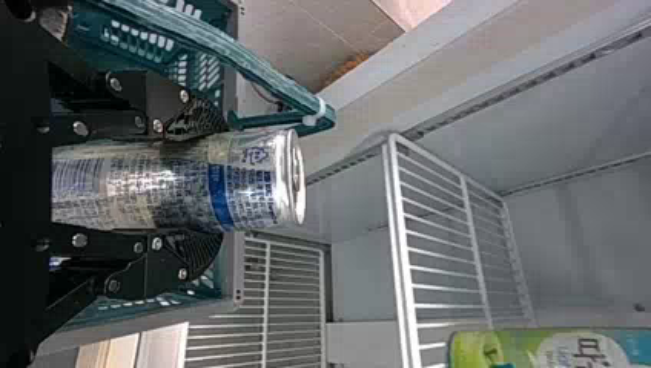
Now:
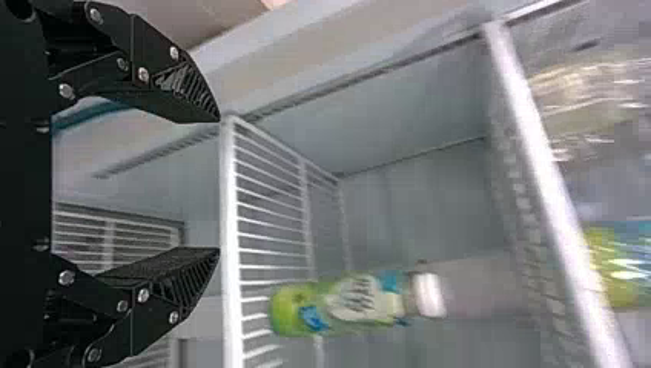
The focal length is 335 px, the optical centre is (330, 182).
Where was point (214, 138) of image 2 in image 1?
[370, 160]
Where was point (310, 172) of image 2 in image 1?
[472, 191]
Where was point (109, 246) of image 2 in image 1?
[268, 266]
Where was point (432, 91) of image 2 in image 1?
out of view
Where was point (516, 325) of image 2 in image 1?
out of view
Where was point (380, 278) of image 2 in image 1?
[619, 342]
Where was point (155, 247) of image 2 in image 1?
[306, 269]
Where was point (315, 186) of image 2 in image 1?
[478, 207]
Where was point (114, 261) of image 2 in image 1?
[271, 280]
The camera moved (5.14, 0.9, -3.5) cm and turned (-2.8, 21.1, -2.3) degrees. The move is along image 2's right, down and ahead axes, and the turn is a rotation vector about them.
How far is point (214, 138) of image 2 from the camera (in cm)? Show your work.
In image 1: (370, 160)
Lens distortion: small
With the camera's turn undone = (370, 160) rotated by (2.8, -21.1, 2.3) degrees = (246, 142)
Disparity in x = 246 − 214 = 32 px
Pixels from centre = 246 − 330 = -84 px
Depth = (focal length × move right − pixels from centre × move ahead) ÷ disparity = (335 × 5.14 − (-84) × (-3.5)) ÷ 32 = (1721.9 − 294) ÷ 32 = 1427.9 ÷ 32 = 44.6 cm
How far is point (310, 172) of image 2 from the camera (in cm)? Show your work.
In image 1: (472, 191)
Lens distortion: small
With the camera's turn undone = (472, 191) rotated by (2.8, -21.1, 2.3) degrees = (341, 177)
Disparity in x = 341 − 310 = 31 px
Pixels from centre = 341 − 330 = 11 px
Depth = (focal length × move right − pixels from centre × move ahead) ÷ disparity = (335 × 5.14 − 11 × (-3.5)) ÷ 31 = (1721.9 − (-38.5)) ÷ 31 = 1760.4 ÷ 31 = 56.8 cm
